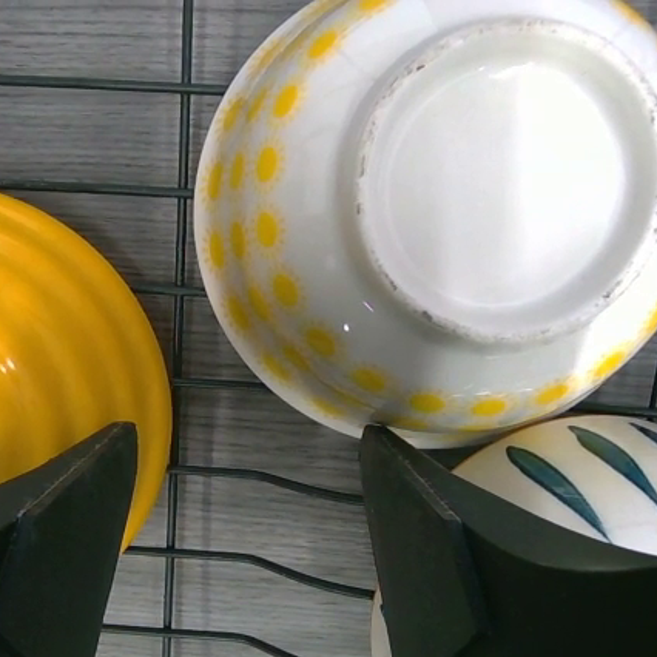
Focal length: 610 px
Operator: Give the distance from the end effector fingertips to the cream bowl at <452, 199>. No need to be exact. Say it as you would aloud.
Robot: eight centimetres
